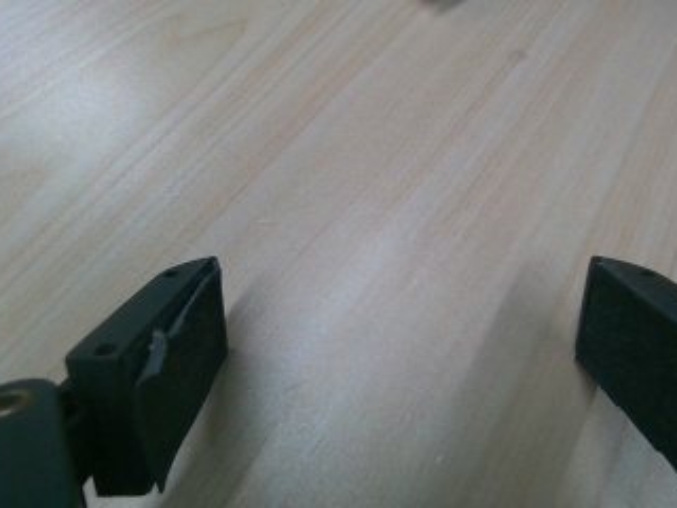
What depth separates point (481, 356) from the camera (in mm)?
103

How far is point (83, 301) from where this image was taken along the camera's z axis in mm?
113

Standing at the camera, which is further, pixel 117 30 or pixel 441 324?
pixel 117 30

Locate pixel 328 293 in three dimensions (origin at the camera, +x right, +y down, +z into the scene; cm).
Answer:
(-0.2, 0.9, 11.2)

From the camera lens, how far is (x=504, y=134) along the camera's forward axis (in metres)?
0.133

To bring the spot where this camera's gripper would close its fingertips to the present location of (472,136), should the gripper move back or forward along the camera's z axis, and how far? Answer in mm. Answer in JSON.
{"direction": "forward", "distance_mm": 20}

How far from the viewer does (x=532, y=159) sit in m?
0.128

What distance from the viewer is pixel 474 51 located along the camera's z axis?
151 millimetres

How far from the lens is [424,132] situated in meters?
0.135

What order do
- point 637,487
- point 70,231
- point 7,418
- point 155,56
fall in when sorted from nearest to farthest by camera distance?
point 7,418, point 637,487, point 70,231, point 155,56

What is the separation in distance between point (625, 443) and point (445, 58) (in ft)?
0.398

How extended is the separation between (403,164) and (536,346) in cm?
6.0

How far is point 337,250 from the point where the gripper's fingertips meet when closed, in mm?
17

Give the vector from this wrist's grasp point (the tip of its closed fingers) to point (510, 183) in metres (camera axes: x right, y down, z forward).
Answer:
(0.033, -0.027, 0.012)

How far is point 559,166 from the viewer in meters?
0.127

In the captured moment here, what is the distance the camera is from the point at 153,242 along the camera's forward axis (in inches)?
4.73

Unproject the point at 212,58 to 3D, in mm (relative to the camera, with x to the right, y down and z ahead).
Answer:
(-41, -65, 153)

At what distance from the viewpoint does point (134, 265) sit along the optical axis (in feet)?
0.385

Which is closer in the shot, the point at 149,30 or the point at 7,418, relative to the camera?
the point at 7,418

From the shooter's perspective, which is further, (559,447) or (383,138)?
(383,138)

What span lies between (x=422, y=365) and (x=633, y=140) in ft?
0.306

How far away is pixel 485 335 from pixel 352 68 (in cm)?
9.5

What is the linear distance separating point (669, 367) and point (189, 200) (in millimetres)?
112

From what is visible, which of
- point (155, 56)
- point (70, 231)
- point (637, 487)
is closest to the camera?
point (637, 487)

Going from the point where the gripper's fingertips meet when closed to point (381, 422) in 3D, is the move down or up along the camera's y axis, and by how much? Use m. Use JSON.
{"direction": "down", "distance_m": 0.028}

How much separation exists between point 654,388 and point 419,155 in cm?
8.5

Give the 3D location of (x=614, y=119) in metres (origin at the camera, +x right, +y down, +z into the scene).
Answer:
(0.083, -0.041, 0.134)
